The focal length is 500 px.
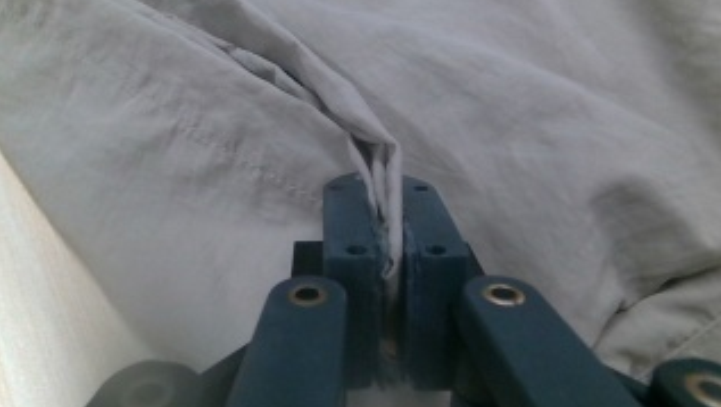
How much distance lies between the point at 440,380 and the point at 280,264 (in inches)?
2.14

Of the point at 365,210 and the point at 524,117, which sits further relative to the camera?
the point at 524,117

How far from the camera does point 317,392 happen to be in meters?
0.053

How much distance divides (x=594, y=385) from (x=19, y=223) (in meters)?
0.168

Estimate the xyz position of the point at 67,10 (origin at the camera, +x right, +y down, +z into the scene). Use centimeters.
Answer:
(-10.5, -6.9, 16.8)

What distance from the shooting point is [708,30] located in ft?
0.492

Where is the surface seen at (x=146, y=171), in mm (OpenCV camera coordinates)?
(-64, -10, 144)

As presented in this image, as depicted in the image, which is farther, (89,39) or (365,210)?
(89,39)

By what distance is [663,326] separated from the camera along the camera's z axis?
0.100 m

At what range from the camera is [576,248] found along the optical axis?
111 millimetres

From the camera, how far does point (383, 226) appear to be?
96 millimetres

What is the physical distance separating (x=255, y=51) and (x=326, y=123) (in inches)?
1.83

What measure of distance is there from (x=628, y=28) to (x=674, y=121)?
4.5 centimetres

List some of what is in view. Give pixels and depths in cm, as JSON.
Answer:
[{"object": "shorts", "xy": [556, 85], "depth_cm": 14.9}]

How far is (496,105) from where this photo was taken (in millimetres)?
144

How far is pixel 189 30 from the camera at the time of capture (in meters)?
0.167

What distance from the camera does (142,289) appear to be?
0.405 ft

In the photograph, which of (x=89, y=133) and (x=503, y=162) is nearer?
(x=503, y=162)
